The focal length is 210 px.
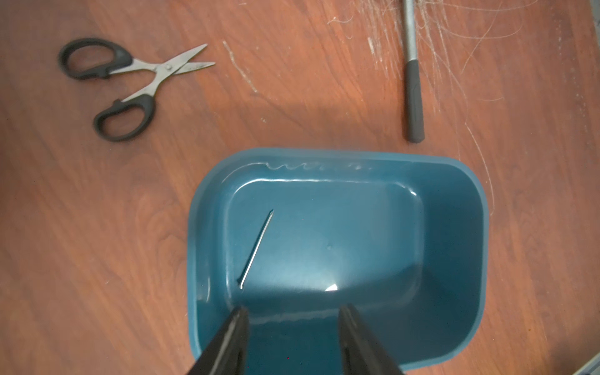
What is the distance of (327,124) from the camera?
220 millimetres

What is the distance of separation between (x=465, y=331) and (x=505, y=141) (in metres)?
0.218

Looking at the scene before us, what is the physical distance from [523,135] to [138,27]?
1.444 feet

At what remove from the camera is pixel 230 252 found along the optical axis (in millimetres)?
204

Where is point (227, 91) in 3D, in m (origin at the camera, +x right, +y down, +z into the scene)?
(-0.067, -0.087, 0.202)

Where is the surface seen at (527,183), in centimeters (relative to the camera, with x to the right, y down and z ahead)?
(29.6, -0.6, 26.8)

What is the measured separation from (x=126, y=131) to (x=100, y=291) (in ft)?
0.446

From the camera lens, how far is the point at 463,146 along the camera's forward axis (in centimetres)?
25.0

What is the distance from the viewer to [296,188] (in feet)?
0.705

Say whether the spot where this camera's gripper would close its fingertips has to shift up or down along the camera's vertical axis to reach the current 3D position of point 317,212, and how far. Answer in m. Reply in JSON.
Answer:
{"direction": "up", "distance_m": 0.027}

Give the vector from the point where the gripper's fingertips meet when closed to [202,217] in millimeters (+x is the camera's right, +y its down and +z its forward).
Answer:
(-68, -31, 55)

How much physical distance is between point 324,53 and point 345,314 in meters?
0.224

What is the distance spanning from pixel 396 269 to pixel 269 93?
0.224 metres

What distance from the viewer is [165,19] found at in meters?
0.189

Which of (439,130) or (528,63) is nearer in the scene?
(439,130)

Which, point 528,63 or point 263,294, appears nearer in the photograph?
point 263,294

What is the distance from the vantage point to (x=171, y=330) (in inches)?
7.86

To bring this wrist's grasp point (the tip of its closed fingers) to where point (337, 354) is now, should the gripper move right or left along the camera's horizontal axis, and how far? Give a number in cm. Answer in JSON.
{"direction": "right", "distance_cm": 3.6}

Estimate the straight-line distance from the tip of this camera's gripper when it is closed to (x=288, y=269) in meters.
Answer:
0.123

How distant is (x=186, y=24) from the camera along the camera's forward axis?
0.632ft

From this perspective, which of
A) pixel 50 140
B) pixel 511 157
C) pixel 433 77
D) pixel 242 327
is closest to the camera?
pixel 242 327

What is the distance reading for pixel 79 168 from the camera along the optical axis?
0.594 feet

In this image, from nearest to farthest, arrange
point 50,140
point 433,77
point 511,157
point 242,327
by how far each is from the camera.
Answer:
point 242,327 < point 50,140 < point 433,77 < point 511,157

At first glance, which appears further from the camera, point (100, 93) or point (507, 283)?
point (507, 283)

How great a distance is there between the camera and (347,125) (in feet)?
0.734

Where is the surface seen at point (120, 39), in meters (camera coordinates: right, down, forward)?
(-0.154, -0.123, 0.183)

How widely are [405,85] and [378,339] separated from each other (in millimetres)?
250
